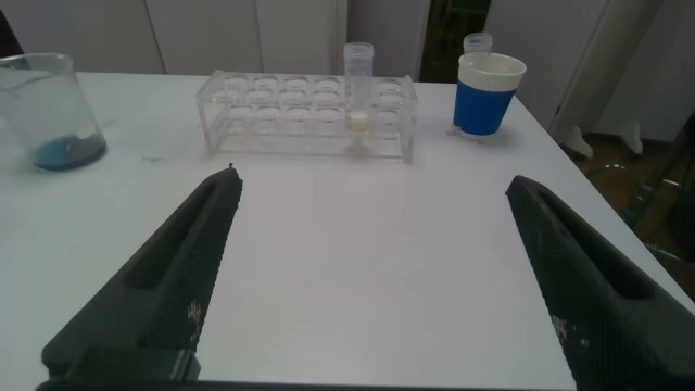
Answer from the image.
To pick up the blue paper cup, how wide is it across? Round it.
=> Looks like 0.06 meters.
How long would the blue paper cup be if I held it up to a ruler? Round it.
=> About 0.10 meters.
